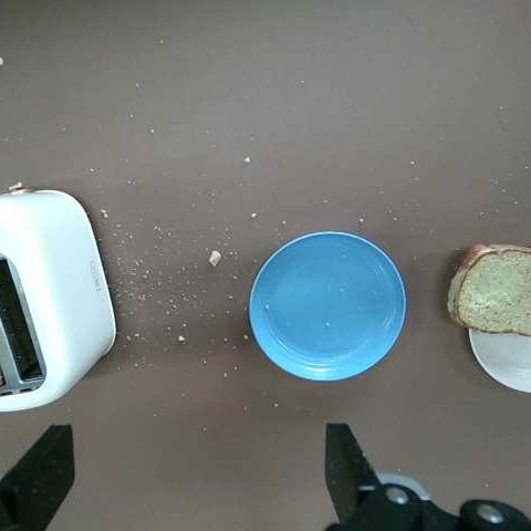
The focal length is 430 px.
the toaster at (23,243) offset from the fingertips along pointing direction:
253 mm.
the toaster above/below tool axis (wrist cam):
66 mm up.
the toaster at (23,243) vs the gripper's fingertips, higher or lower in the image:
Higher.
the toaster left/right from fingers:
187 mm left.
